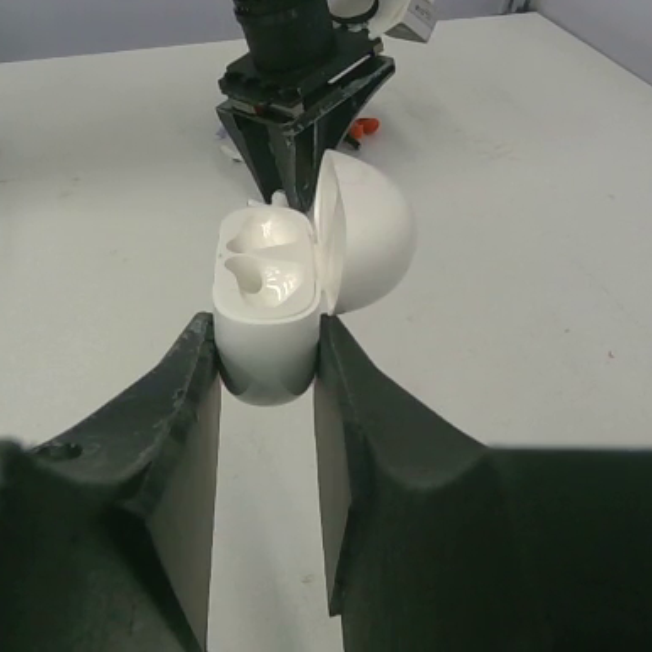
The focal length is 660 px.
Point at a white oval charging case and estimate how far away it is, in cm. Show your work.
Pixel: (291, 267)
Opposite edges: (219, 357), (379, 173)
Span in pixels = sqrt((379 - 219)**2 + (357 - 173)**2) = 244 px
Real span ~ 4.7 cm
Depth = focal length * real span / span in pixels = 660 * 4.7 / 244 = 12.7 cm
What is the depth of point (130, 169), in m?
0.514
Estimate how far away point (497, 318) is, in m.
0.412
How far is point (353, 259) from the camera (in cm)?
12.1
